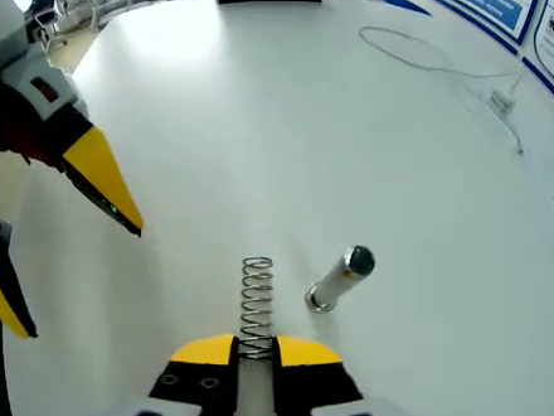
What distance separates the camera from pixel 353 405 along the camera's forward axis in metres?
0.053

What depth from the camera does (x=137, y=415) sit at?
4.2cm

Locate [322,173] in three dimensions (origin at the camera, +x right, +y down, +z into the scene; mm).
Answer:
(31, -24, 178)

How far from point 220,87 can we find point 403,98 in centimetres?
19.0

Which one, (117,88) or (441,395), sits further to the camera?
(117,88)

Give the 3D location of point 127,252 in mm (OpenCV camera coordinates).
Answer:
(-87, 26, 136)

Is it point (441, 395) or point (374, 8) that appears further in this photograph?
point (374, 8)

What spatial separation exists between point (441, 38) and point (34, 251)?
2.607 ft

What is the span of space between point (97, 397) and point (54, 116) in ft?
0.464

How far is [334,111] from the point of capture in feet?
0.716

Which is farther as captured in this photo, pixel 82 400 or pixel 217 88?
pixel 217 88

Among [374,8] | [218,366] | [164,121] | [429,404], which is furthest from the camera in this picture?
[374,8]

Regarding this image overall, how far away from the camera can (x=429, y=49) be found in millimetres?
373

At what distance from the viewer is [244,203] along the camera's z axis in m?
0.161

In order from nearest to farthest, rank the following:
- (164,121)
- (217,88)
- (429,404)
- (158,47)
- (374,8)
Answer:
(429,404), (164,121), (217,88), (158,47), (374,8)

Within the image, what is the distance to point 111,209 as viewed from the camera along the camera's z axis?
0.089 m

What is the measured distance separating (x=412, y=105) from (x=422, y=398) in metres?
0.263

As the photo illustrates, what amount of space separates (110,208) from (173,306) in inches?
2.48

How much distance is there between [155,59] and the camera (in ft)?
0.860

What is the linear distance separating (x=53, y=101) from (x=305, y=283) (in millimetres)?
156

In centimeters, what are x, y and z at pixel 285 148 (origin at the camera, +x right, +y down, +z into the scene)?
(0.6, -4.3, 18.8)

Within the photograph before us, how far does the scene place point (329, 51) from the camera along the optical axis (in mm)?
292

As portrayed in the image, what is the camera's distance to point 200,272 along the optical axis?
135mm
